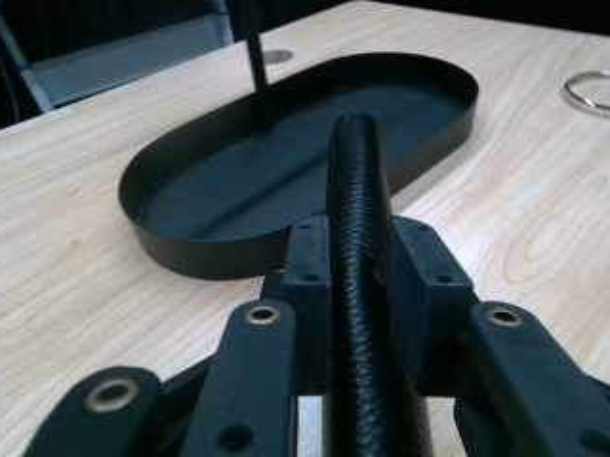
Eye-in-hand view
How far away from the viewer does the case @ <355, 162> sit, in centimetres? 16.0 centimetres, roughly.
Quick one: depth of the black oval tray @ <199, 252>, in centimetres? It's roughly 22.5 centimetres from the lens.
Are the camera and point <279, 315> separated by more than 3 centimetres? Yes
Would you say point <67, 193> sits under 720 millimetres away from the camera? Yes
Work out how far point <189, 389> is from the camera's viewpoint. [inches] Roughly 2.6 inches.
